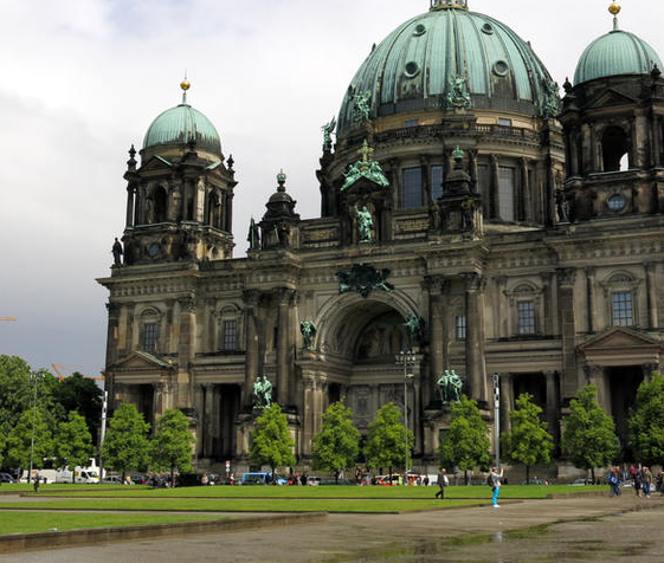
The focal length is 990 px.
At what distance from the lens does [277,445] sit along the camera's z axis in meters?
74.4

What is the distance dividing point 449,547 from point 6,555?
29.8 feet

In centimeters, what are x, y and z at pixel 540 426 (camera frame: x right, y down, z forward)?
(1430, 995, 6801)

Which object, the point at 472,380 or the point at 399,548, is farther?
the point at 472,380

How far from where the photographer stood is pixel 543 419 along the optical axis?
75709 millimetres

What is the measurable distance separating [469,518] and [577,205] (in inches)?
1891

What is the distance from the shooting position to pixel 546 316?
250 ft

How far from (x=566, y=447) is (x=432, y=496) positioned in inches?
820

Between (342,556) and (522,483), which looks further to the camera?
(522,483)

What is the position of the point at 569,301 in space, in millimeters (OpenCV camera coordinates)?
(17743, 1456, 73819)

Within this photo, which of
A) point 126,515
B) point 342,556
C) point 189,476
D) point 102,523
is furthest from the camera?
point 189,476

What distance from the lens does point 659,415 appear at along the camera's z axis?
2506 inches

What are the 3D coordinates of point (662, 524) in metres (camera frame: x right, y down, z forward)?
(10.02, 7.38, 30.10)

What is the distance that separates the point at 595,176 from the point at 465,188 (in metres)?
10.4

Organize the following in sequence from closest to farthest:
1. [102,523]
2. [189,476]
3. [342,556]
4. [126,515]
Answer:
[342,556] < [102,523] < [126,515] < [189,476]

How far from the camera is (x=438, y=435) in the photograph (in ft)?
243

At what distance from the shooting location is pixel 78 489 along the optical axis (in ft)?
206

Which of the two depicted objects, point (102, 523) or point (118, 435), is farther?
point (118, 435)

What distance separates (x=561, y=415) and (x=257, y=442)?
74.3 feet

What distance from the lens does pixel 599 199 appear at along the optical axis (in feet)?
245

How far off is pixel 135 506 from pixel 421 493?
63.4 feet

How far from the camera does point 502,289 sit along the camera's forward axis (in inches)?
3075

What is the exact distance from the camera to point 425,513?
114 ft
